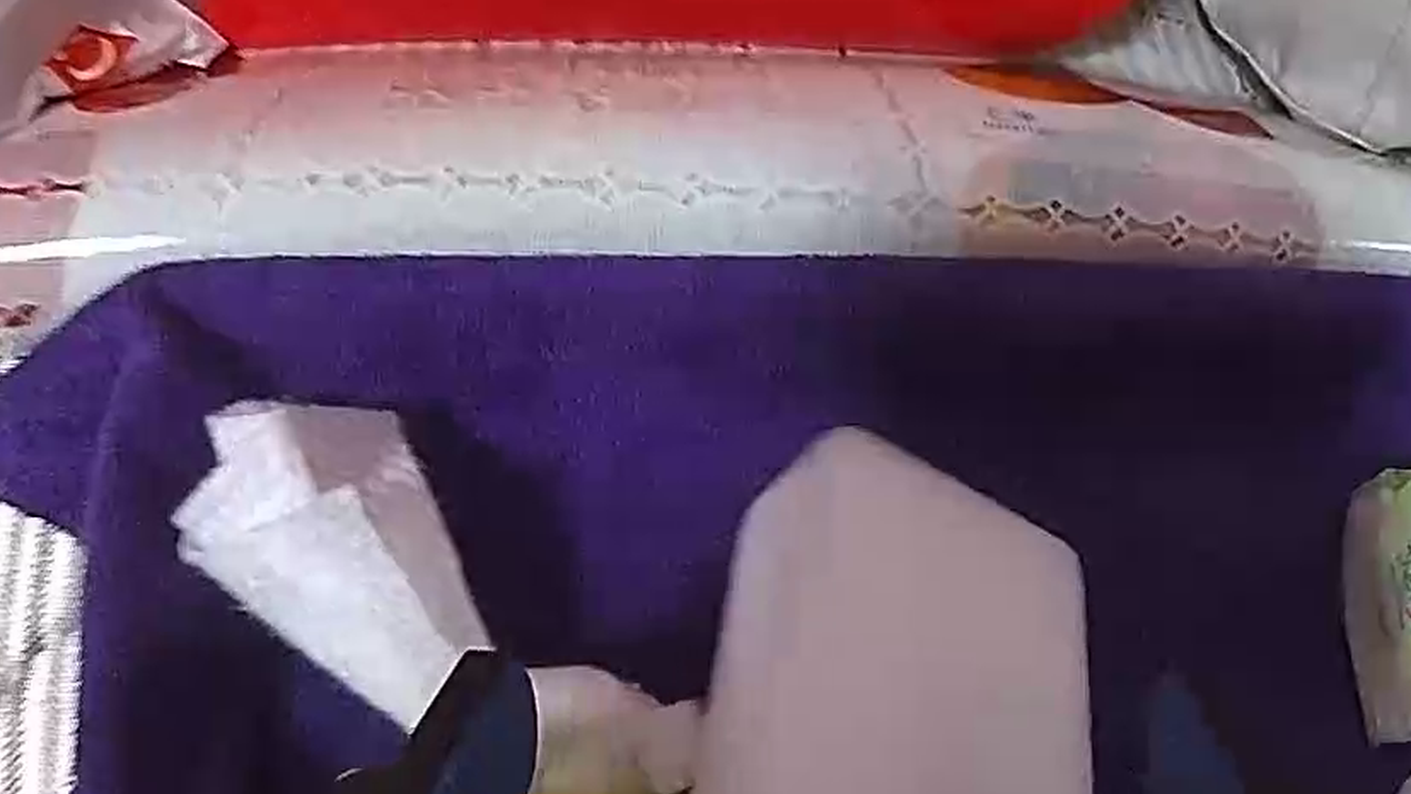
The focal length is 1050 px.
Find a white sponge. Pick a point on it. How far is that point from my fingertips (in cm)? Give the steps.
Where the fingertips would meet: pixel (840, 670), depth ≈ 13.1 cm
White sponge: pixel (891, 752), depth ≈ 12.9 cm
Ahead = object depth - fingertip depth = 12.9 - 13.1 = -0.2 cm
Right of the fingertips ≈ 0.6 cm
Down from the fingertips ≈ 1.1 cm
Straight-line distance = √(ahead² + right² + down²) = √((-0.2)² + 0.6² + 1.1²) = 1.3 cm
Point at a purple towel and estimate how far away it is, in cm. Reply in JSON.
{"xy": [864, 371], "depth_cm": 18.4}
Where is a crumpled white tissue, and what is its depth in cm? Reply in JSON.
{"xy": [331, 557], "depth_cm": 13.4}
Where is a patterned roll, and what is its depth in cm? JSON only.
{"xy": [686, 185], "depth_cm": 17.7}
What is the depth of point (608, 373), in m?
0.171
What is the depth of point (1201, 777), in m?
0.095
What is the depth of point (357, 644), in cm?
13.6
